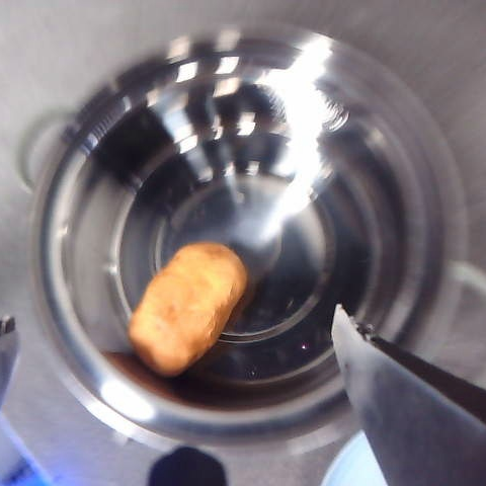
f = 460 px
<question>how far till the fingertips are even with the orange-brown potato
a. 1.3 cm
b. 13.0 cm
c. 2.7 cm
d. 6.0 cm</question>
<answer>b. 13.0 cm</answer>
<question>Are the gripper and the orange-brown potato aligned to within 5 cm?
a. No
b. Yes</question>
<answer>a. No</answer>
